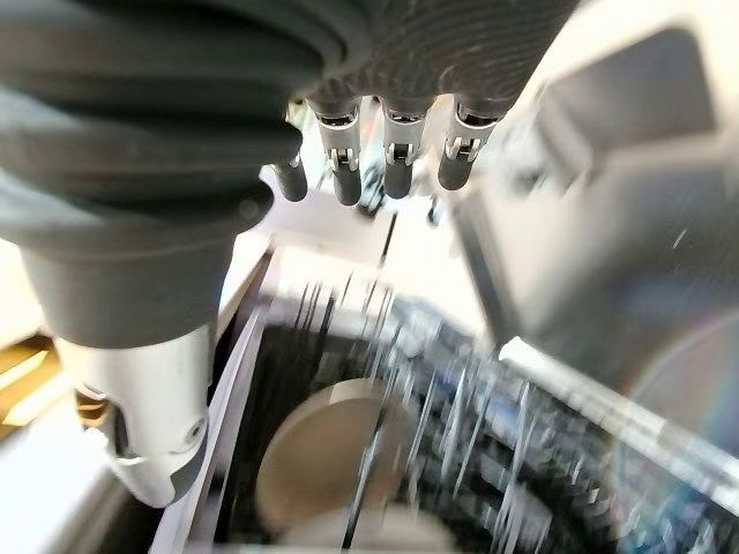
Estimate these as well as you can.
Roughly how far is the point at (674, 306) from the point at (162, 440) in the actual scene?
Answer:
That's roughly 0.336 m.
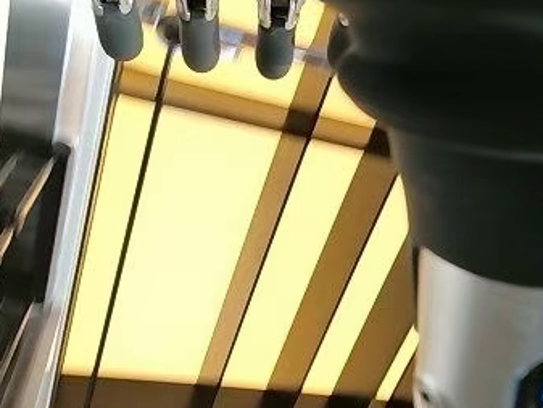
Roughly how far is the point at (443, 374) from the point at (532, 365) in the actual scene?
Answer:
That's roughly 0.013 m.
